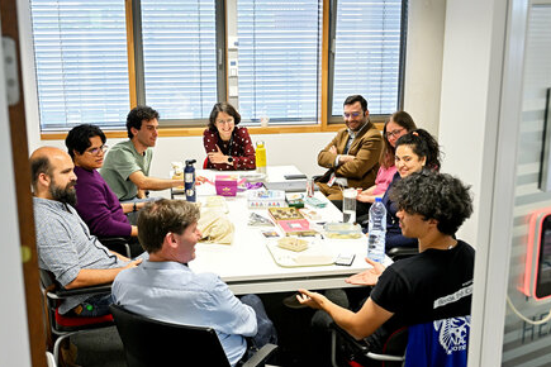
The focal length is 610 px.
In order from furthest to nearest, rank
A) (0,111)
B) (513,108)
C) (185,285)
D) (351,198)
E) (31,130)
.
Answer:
1. (31,130)
2. (351,198)
3. (185,285)
4. (513,108)
5. (0,111)

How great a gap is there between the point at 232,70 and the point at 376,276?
402 cm

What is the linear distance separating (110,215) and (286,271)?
133 centimetres

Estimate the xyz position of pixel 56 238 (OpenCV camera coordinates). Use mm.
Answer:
(-1060, 267, 2919)

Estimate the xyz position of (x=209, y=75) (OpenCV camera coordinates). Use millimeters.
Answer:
(-716, -1175, 6608)

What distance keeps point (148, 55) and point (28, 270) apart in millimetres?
5777

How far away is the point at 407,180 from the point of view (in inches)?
99.4

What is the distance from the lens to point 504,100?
1.22 m

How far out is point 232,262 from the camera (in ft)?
10.2

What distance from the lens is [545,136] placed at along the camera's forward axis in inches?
51.8

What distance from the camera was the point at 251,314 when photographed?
99.0 inches

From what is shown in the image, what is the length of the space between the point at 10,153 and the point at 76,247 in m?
2.30

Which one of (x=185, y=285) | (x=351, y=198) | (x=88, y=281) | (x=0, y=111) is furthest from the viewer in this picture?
(x=351, y=198)

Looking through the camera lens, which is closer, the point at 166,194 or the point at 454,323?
the point at 454,323

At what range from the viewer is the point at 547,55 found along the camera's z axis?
1.27 meters

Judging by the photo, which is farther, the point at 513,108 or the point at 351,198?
the point at 351,198

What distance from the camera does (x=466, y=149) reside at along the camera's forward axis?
5.36 meters

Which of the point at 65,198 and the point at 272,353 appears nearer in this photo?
the point at 272,353

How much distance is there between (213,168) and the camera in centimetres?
527

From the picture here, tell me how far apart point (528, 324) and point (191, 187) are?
3.02 m

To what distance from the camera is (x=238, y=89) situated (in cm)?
668

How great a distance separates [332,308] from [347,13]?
4727mm

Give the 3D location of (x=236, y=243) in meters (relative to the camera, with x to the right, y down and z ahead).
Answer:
(-0.22, 0.34, 3.40)
